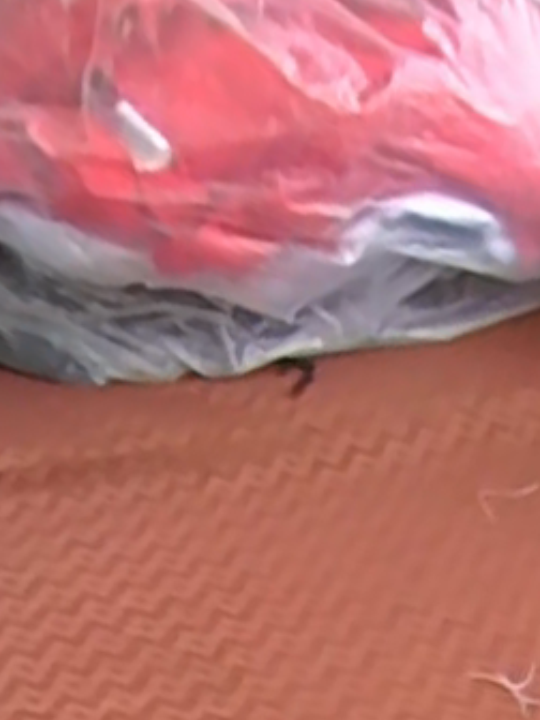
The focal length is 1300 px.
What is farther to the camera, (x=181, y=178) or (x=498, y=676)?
(x=181, y=178)

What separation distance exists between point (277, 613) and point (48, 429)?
179mm

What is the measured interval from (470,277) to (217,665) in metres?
0.30

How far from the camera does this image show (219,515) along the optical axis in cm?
69.0

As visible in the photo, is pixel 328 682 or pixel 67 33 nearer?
pixel 328 682

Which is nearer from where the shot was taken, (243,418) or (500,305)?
(243,418)

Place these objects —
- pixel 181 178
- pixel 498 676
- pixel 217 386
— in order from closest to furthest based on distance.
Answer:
pixel 498 676, pixel 181 178, pixel 217 386

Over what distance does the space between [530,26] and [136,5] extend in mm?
217

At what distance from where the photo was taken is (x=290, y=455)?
71.8 centimetres

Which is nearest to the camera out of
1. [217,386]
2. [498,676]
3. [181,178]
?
[498,676]

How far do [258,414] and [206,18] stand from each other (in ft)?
0.68

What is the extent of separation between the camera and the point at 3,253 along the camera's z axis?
749 mm

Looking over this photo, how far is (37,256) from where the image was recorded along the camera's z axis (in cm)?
72.5

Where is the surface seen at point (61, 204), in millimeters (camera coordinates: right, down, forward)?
(-102, -75, 666)

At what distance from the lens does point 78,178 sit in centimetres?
65.6

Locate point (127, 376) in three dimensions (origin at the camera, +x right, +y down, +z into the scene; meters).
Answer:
(-0.081, 0.010, 0.761)

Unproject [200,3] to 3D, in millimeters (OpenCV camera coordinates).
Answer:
(-33, -174, 673)

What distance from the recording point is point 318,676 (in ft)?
1.93

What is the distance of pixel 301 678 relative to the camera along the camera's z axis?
588 millimetres

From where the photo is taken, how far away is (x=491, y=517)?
0.68 meters

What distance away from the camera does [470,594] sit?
0.62 m

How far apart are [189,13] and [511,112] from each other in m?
0.18

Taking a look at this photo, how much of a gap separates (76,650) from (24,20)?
314mm
